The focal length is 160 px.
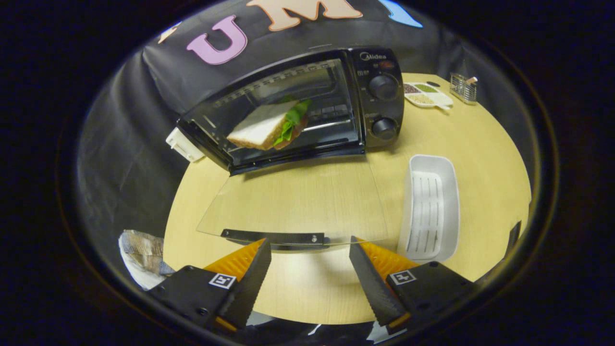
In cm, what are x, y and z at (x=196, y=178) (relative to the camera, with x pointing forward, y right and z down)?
(42.6, -38.4, -0.3)

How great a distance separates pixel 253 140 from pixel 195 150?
39.4 cm

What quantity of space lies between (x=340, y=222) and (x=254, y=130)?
0.671 feet

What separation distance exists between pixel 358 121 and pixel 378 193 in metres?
0.124

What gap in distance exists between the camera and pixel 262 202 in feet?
0.925

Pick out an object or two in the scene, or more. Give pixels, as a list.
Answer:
- round wooden counter (480, 158)
- small wire holder (463, 87)

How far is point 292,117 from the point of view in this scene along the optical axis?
233 millimetres

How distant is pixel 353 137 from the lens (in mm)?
247

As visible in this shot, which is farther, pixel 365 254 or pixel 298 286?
pixel 298 286

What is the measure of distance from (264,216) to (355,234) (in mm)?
158

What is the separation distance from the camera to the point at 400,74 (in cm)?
11.8

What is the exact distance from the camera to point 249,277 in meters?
0.075

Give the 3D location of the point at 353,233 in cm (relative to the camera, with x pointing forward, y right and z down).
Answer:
(20.1, 5.8, 8.6)

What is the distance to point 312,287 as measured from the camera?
0.169 metres

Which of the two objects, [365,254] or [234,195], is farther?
[234,195]

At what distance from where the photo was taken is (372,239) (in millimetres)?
188

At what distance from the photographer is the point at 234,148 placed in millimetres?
295

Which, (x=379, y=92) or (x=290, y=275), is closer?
(x=379, y=92)
